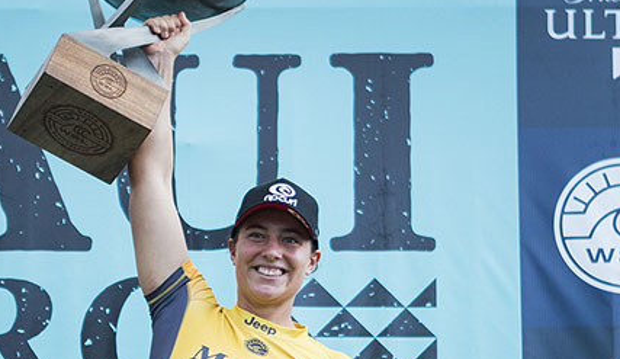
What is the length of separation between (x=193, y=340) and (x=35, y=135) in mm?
446

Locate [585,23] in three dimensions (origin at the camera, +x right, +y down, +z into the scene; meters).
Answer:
(0.72, -0.40, 3.34)

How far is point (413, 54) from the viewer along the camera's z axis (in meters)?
3.33

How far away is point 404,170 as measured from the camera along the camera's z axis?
327 cm

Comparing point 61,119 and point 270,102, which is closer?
point 61,119

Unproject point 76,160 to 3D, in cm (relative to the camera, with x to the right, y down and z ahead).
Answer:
(-42, -3, 226)

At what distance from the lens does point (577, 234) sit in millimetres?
3238

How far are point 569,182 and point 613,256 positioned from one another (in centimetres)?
22

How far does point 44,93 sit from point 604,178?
1.69m

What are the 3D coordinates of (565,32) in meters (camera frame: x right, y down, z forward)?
(0.66, -0.38, 3.33)

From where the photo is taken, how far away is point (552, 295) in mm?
3209

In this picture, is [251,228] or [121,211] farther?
[121,211]

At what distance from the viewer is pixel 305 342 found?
2285 mm

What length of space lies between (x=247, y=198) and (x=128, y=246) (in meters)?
0.99

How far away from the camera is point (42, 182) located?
3.26 m

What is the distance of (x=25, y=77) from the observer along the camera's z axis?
3.32 metres

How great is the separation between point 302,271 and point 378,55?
3.81 feet

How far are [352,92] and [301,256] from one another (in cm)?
110

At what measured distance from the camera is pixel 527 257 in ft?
10.6

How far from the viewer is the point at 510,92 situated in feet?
10.8
